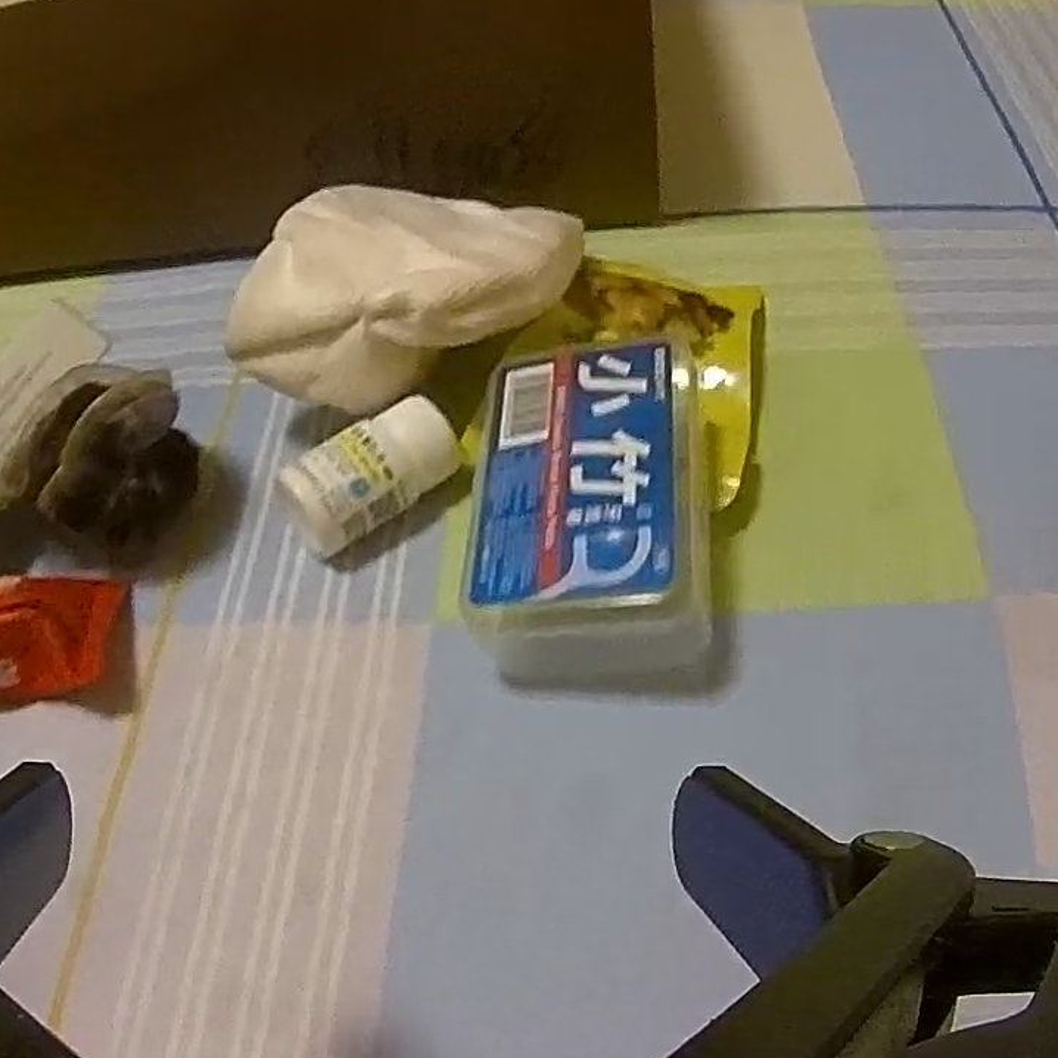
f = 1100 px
Where would you grab the brown box seen at <140, 39>, its left or right side, to pull it out toward the nearest side edge of the image? left
If this photo were mirrored left to right, would the part of the brown box seen at <140, 39> end up on the right half? yes
